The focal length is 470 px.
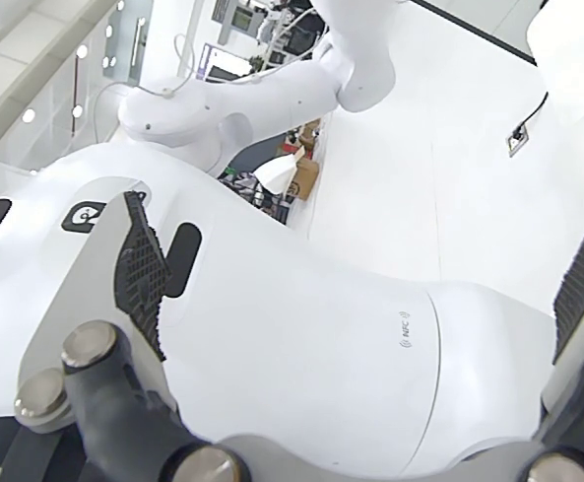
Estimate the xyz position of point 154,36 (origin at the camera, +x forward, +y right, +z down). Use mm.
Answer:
(5504, -1631, -2325)

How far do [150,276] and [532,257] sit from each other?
1909 millimetres

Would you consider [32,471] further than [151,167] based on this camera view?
No

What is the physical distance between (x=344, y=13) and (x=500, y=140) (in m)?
1.961

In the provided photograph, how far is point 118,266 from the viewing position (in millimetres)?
108

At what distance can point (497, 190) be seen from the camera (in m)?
2.125

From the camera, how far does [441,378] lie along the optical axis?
46.1cm

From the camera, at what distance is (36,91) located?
4851mm

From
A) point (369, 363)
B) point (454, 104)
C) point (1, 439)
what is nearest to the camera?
point (1, 439)

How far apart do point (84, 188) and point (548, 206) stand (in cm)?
171.7

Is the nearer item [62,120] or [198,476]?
[198,476]

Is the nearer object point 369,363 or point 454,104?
point 369,363

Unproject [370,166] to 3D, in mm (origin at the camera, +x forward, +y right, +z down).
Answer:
(3936, 601, -618)

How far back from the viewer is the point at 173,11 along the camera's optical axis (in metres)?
5.320

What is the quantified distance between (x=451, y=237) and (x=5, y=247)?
7.659 ft

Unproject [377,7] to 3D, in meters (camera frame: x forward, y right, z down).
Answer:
(0.480, 0.083, -0.253)

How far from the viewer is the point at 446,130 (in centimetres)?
287.4

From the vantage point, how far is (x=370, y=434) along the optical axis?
1.446ft

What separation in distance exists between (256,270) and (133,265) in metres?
0.350

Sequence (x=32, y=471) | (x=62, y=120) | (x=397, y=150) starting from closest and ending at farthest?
(x=32, y=471), (x=397, y=150), (x=62, y=120)

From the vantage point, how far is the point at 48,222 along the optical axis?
415 mm

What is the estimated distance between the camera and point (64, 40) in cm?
482.1

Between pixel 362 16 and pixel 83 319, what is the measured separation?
0.481 metres
